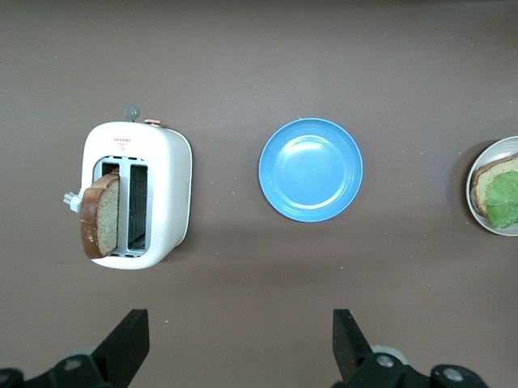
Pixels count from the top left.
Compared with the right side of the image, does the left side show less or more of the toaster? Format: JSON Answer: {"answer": "more"}
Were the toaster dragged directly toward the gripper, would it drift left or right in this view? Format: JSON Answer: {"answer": "right"}
